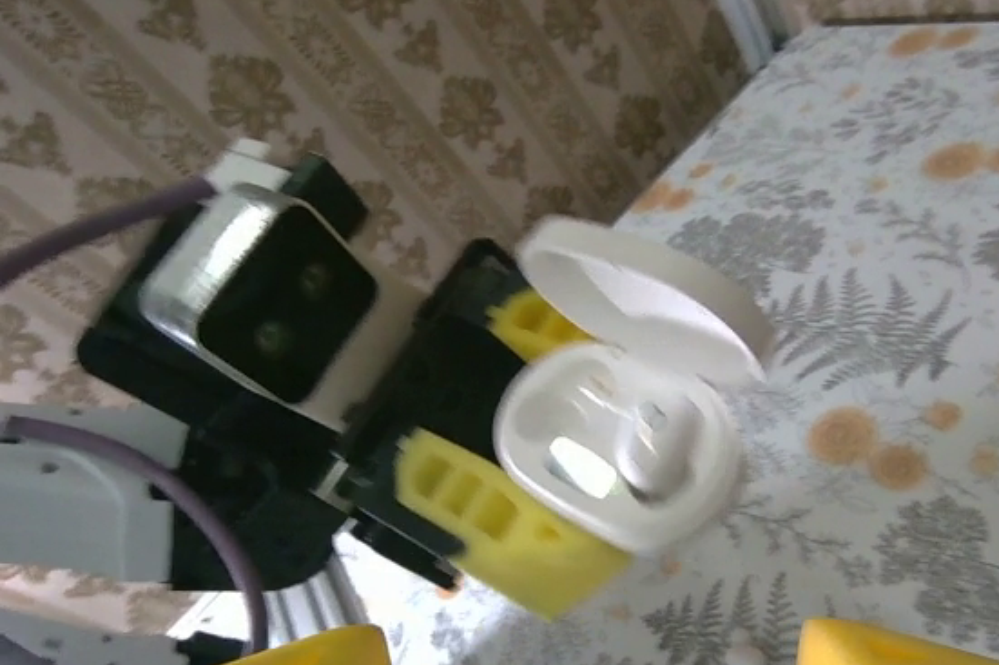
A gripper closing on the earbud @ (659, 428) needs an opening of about 1.6 centimetres.
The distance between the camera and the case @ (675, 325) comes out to 15.1 centimetres.
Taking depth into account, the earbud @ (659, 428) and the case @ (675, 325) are 2.2 centimetres apart.
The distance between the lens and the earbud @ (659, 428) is 14.7 centimetres.
